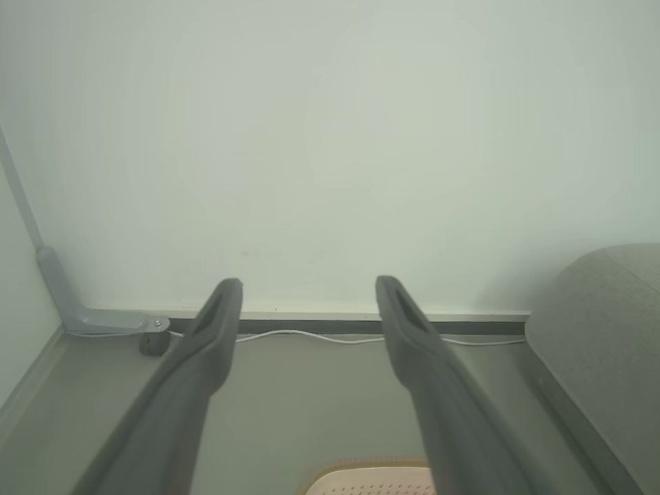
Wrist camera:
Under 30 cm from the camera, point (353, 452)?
No.
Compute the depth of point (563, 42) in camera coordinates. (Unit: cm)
52 cm.
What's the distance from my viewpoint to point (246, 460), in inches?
21 in.
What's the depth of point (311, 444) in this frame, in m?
0.57 m.
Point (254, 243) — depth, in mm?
669 mm.
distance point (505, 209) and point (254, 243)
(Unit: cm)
50 cm.
